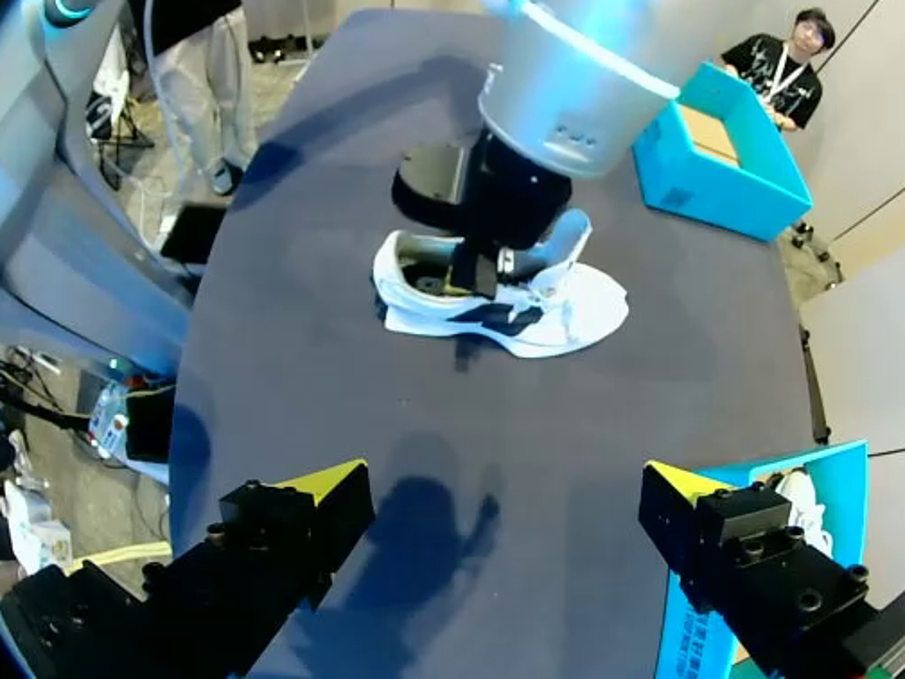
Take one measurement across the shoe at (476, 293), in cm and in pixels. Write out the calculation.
True size ≈ 25.2 cm
Opposite edges: (386, 305), (609, 277)
Size in the image = √((609 − 386)² + (305 − 277)²) = 225 px
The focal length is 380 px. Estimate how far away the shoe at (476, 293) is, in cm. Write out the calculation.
Distance from the camera = focal length × true size ÷ size in the image = 380 × 25.2 ÷ 225 = 42.6 cm
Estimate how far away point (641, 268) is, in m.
0.519
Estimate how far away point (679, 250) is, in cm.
54.7
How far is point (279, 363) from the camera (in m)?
0.383
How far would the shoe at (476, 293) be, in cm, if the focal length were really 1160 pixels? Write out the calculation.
Distance from the camera = focal length × true size ÷ size in the image = 1160 × 25.2 ÷ 225 = 129.9 cm
